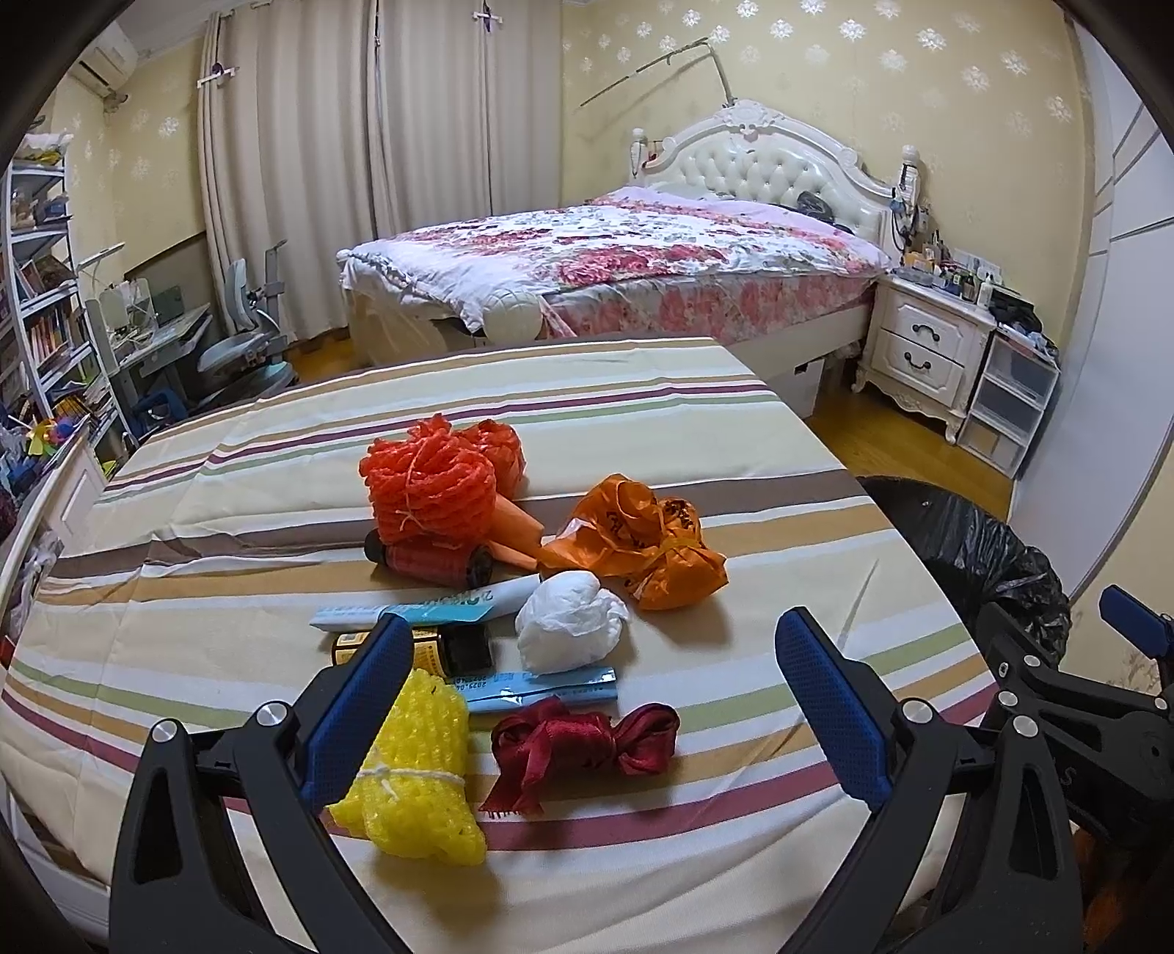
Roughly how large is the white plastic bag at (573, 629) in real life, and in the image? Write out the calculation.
Real span ≈ 3.8 cm
Endpoints: (559, 573), (582, 665)
Apparent span = √((582 - 559)² + (665 - 573)²) = 95 px
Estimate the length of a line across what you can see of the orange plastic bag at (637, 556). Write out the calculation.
Real span ≈ 4.5 cm
Endpoints: (625, 589), (659, 500)
Apparent span = √((659 - 625)² + (589 - 500)²) = 95 px
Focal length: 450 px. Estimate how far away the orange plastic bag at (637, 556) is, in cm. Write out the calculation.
Distance = focal length · real span / apparent span = 450 · 4.5 / 95 = 21.3 cm
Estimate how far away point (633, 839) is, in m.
0.125
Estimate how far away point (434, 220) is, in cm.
241.9
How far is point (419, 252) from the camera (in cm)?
105.8
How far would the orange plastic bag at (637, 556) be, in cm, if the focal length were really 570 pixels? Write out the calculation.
Distance = focal length · real span / apparent span = 570 · 4.5 / 95 = 27.0 cm
